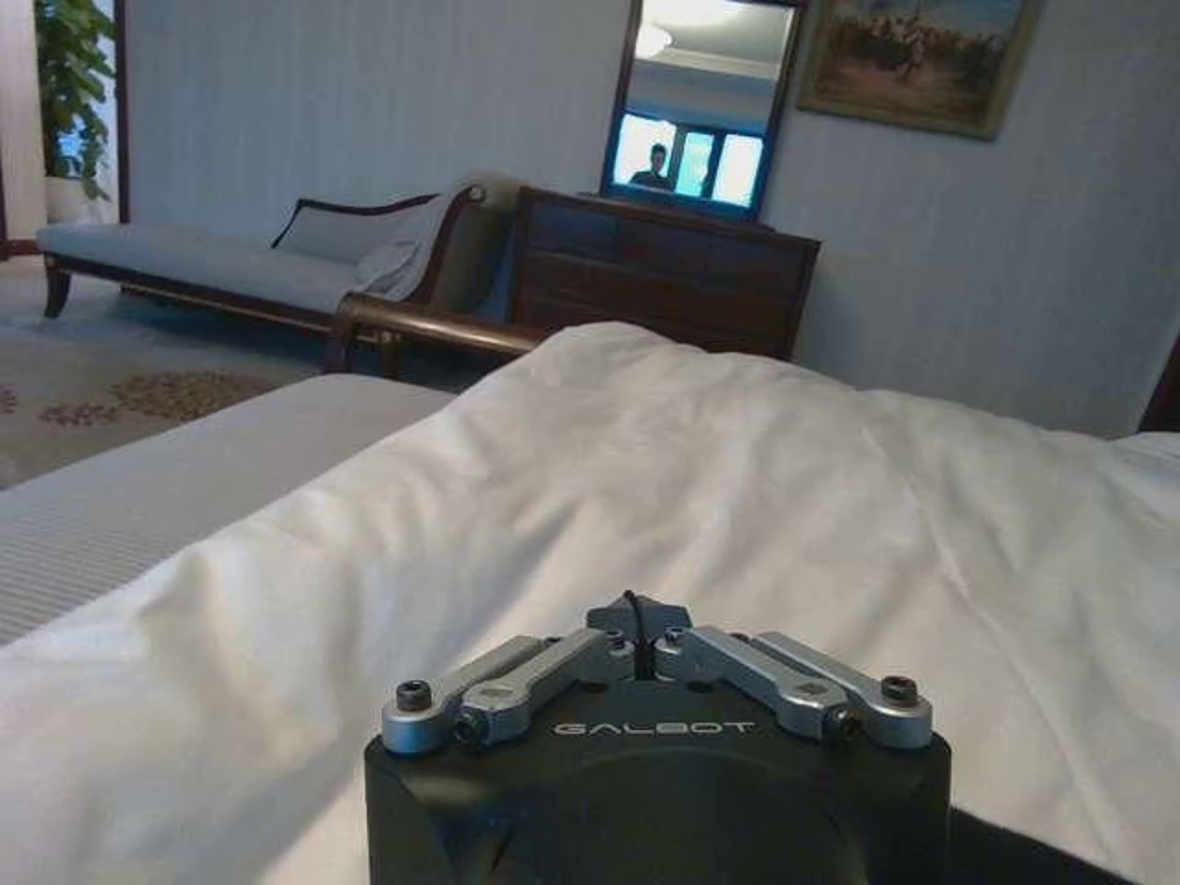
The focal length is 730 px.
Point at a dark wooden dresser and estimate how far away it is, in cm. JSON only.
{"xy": [710, 284], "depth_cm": 276.6}
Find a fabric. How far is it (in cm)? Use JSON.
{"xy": [978, 554], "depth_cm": 60.2}
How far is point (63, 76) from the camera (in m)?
4.255
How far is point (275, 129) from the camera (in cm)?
335.6
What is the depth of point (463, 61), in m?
3.148
